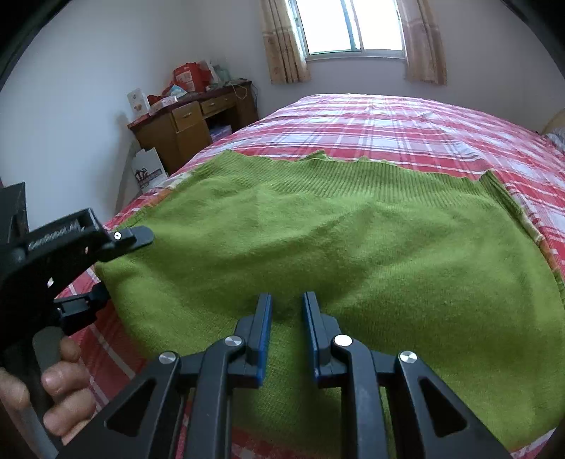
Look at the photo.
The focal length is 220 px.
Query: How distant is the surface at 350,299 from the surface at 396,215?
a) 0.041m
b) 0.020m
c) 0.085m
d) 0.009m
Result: c) 0.085m
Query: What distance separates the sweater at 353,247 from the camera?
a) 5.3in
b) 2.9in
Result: a) 5.3in
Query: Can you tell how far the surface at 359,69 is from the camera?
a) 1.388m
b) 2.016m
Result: a) 1.388m
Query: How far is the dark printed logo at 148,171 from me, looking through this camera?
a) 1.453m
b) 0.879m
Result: a) 1.453m
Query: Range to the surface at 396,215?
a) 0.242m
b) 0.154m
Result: b) 0.154m
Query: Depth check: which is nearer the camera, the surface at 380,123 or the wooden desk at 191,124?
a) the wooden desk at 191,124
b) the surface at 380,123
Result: b) the surface at 380,123
